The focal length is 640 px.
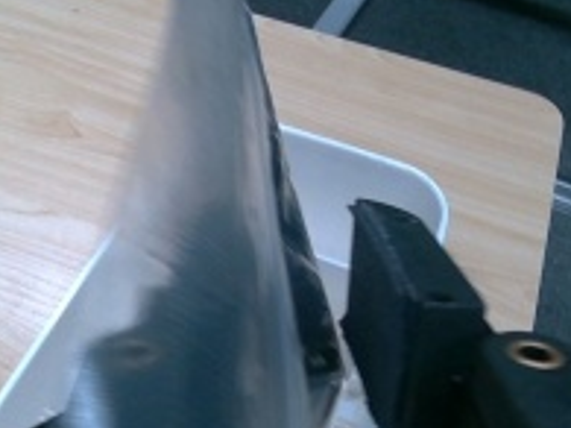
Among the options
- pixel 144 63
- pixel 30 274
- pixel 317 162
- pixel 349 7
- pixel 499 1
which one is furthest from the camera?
pixel 499 1

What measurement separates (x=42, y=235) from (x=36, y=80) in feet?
0.445

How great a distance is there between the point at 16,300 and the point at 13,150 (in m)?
0.111

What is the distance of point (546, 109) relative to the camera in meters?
0.461

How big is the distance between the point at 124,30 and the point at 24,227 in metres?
0.189

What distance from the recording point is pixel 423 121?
44.3 centimetres

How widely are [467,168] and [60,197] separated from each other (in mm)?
256

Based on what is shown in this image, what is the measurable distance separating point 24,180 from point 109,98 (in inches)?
3.41

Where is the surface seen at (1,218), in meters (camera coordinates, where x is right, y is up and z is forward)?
(-0.165, -0.002, 0.359)

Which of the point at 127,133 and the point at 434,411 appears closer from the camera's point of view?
the point at 434,411

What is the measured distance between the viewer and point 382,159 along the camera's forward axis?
29.1cm

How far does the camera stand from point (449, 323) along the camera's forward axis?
0.253 feet

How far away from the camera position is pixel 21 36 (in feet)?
1.512

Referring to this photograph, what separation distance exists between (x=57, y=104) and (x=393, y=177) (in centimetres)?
24.7

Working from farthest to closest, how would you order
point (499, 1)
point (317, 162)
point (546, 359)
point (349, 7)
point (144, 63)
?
point (499, 1)
point (349, 7)
point (144, 63)
point (317, 162)
point (546, 359)

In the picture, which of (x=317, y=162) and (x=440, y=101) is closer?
(x=317, y=162)

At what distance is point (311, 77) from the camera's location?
460mm

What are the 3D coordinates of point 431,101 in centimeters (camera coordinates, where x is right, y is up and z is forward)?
(10.2, 7.9, 45.6)

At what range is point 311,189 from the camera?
1.062 ft

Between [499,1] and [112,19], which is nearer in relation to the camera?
[112,19]

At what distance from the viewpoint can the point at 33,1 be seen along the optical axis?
48.8 cm

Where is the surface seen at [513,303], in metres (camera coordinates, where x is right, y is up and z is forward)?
(0.125, -0.049, 0.358)

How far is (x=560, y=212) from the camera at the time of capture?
122.8 cm
